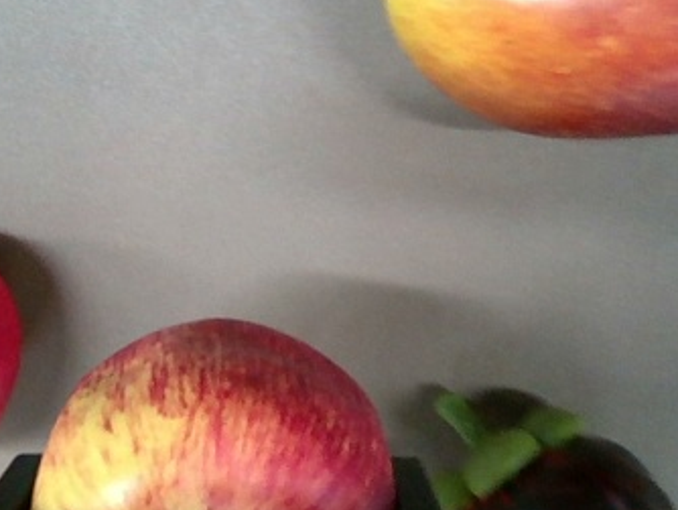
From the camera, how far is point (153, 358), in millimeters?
Approx. 143 mm
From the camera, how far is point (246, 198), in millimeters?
Approx. 237 mm
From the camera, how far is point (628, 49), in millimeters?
Approx. 172 mm
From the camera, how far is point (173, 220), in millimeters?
Approx. 240 mm
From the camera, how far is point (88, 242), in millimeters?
Approx. 243 mm
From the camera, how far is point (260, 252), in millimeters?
Approx. 241 mm
